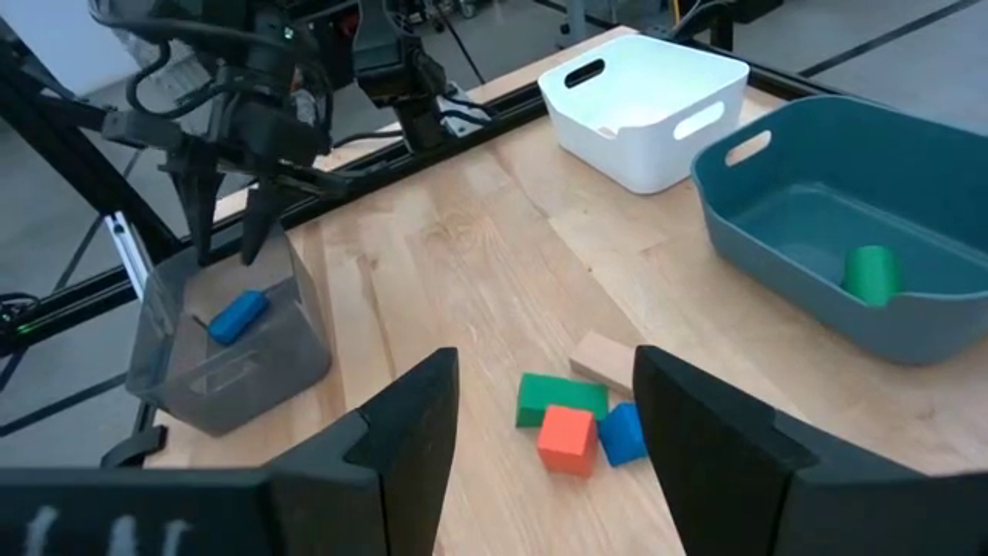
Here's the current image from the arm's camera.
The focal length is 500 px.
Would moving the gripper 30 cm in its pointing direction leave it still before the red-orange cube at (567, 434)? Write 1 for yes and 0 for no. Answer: 0
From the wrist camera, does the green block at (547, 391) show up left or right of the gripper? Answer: Right.
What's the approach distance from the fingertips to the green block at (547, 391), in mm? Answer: 198 mm.
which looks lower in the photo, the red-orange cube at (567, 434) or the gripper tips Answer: The red-orange cube at (567, 434).
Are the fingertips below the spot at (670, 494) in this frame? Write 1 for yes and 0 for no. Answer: 0.
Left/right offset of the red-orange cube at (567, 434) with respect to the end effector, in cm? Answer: 3.2 cm to the right.
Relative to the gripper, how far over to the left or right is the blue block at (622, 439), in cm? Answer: 6.6 cm to the right.
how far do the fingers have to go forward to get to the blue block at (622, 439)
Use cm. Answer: 15.6 cm.
